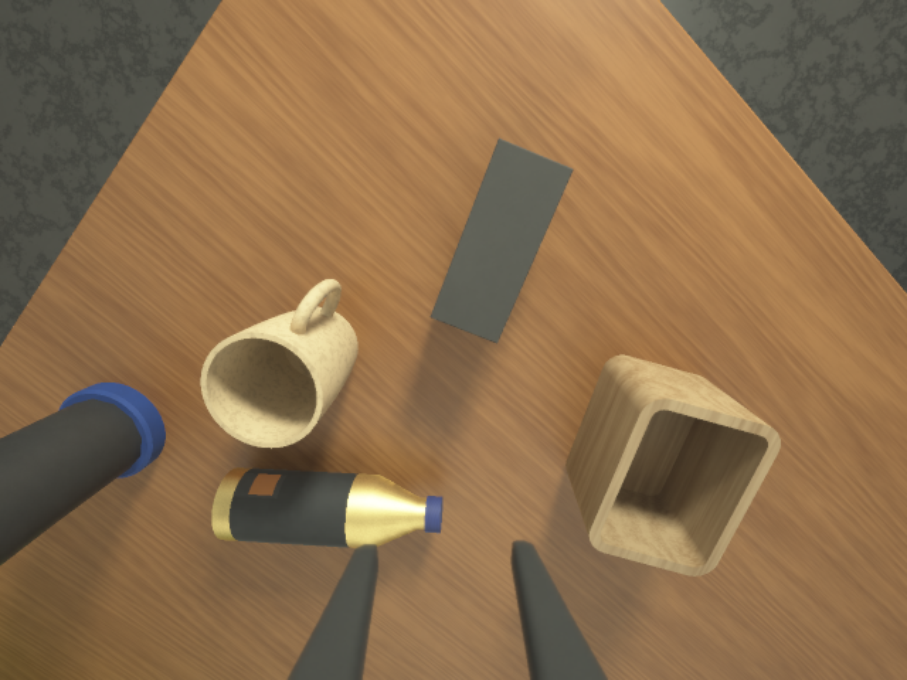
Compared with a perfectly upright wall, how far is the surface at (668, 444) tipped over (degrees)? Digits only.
90
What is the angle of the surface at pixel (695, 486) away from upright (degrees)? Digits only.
0
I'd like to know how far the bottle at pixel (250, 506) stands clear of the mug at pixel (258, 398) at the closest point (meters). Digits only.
0.074
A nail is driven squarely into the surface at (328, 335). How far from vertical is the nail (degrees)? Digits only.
87
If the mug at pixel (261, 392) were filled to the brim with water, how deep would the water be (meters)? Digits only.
0.102
